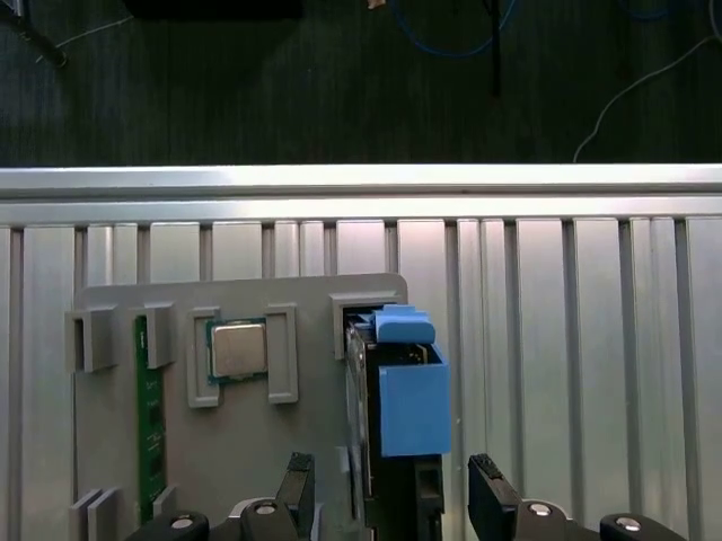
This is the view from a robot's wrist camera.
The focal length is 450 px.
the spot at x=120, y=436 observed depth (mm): 267
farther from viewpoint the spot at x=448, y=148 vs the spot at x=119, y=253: spot at x=448, y=148
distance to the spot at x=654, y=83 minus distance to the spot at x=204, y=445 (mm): 898
